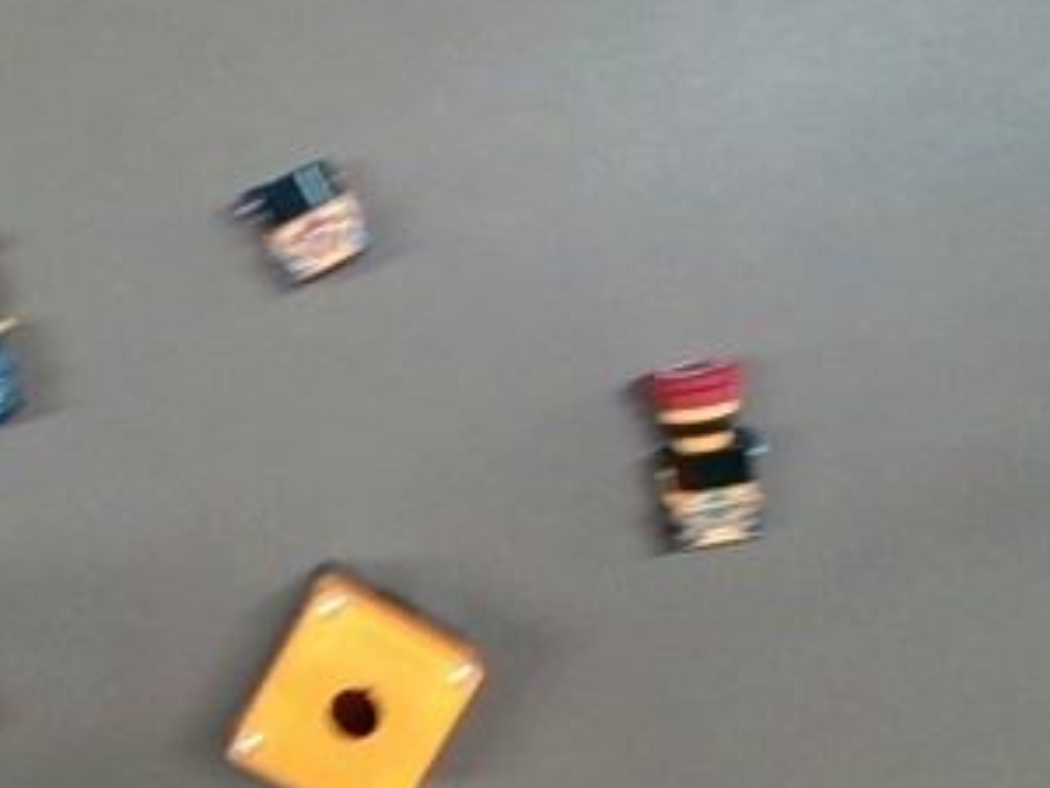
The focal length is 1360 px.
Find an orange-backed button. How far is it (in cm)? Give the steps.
Position in the image: (369, 688)
Endpoints: (275, 662), (439, 749)
Span in the image = sqrt((439 - 275)^2 + (749 - 662)^2) = 186 px
Real span ≈ 7.4 cm
Distance = focal length * real span / span in the image = 1360 * 7.4 / 186 = 54.1 cm
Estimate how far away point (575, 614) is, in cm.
59.7
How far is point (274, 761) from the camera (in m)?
0.544
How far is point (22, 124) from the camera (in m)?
0.566
